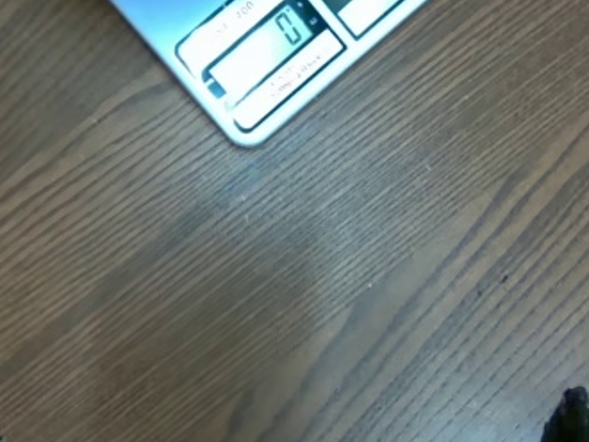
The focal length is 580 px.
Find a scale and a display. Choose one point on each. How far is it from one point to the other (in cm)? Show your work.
Scale: at (261, 6), depth ~ 28.5 cm
Display: at (277, 38), depth ~ 28.7 cm
Gap across the image ~ 1.7 cm
Depth gap = 28.7 - 28.5 = 0.2 cm
Distance = sqrt(gap across the image**2 + depth gap**2) = sqrt(1.7**2 + 0.2**2) = 1.7 cm
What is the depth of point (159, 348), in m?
0.301
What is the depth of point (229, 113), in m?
0.287
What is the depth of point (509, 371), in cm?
30.4
